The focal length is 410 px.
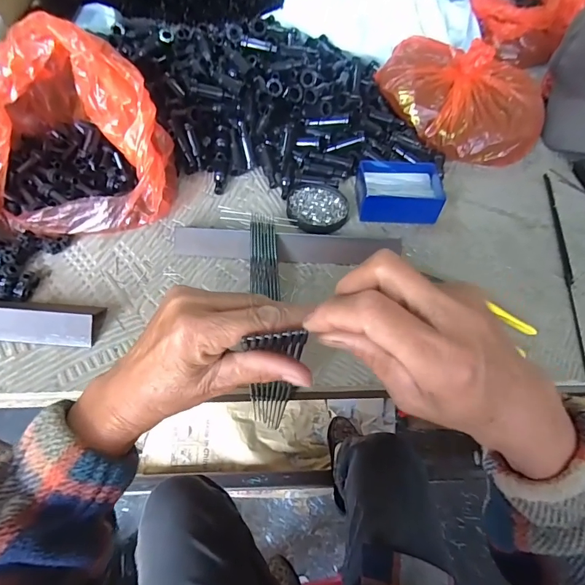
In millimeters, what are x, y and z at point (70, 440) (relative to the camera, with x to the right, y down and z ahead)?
(-117, 78, 216)

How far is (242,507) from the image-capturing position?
40.95 inches

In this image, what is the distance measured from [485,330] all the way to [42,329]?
1.383ft

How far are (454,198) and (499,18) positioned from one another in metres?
0.519

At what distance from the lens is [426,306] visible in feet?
0.596

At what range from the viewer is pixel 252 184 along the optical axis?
24.09 inches

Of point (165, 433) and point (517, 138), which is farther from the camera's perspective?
point (165, 433)

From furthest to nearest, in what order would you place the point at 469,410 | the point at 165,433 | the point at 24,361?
1. the point at 165,433
2. the point at 24,361
3. the point at 469,410

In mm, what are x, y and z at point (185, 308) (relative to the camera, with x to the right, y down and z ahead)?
(-56, 8, 215)

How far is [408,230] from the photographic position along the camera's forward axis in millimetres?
570

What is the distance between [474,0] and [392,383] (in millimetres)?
1006

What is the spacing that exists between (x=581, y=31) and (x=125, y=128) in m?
0.751

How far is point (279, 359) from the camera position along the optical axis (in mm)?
215

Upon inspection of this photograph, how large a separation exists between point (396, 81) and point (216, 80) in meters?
0.286

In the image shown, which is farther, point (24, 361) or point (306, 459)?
point (306, 459)

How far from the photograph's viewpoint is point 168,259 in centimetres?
51.1

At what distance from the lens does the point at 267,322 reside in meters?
0.214

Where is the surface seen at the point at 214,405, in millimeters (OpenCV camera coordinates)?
(-204, 295, 1065)

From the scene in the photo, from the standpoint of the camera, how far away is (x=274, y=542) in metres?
1.014

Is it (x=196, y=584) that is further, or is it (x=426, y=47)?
(x=426, y=47)

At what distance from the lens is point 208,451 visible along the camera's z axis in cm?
103.9

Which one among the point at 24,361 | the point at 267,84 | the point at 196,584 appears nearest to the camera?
the point at 24,361

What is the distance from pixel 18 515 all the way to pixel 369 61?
82.8 centimetres
